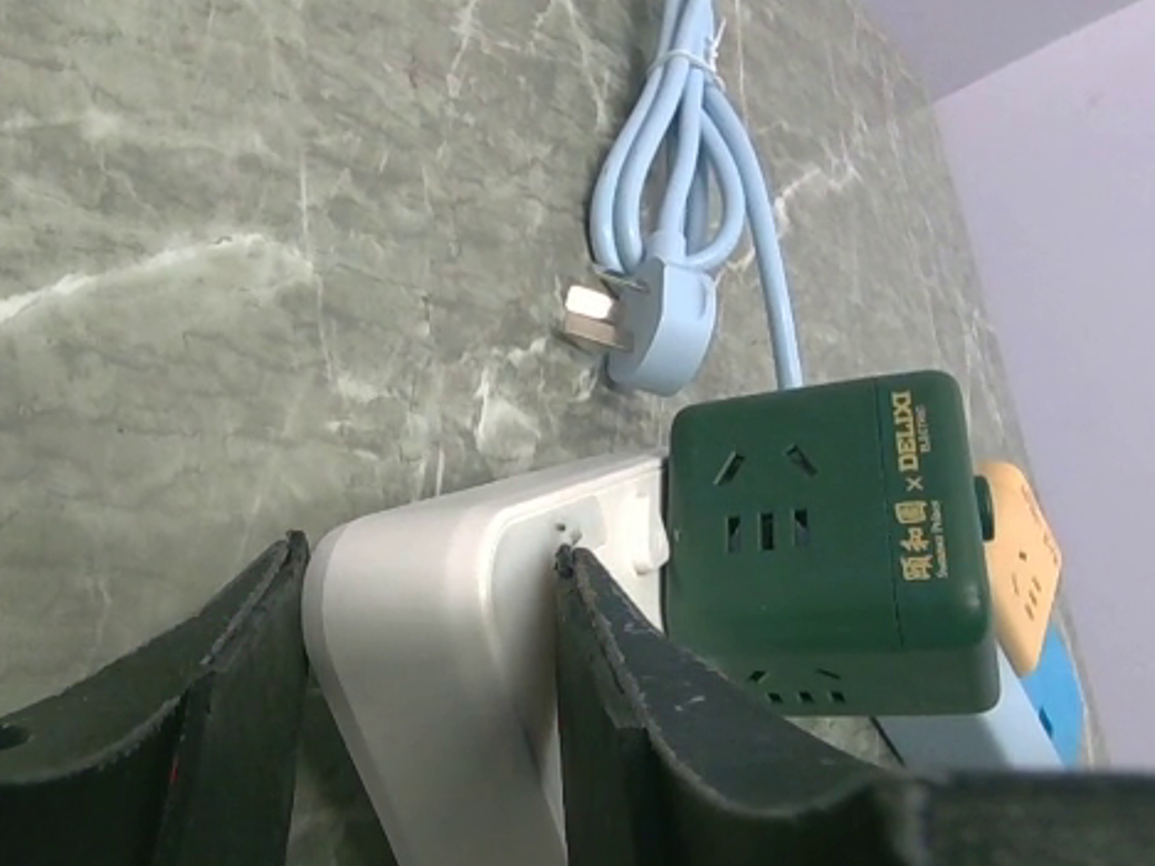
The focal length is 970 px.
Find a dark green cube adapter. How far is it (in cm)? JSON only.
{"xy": [827, 511], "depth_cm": 17.4}
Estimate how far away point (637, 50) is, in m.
0.360
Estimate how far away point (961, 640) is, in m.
0.161
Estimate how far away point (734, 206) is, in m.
0.293
